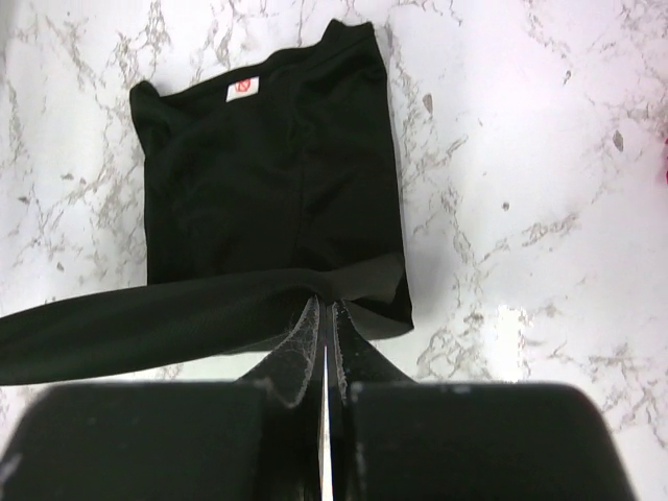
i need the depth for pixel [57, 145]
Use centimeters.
Depth: 41.7 cm.

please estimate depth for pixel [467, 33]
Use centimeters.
29.7 cm or so.

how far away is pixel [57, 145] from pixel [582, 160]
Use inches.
I'd say 18.8 in.

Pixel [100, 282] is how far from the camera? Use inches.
Roughly 15.5 in.

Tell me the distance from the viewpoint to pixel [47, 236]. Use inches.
The camera is 16.4 in from pixel [47, 236].

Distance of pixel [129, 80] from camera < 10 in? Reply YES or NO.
NO

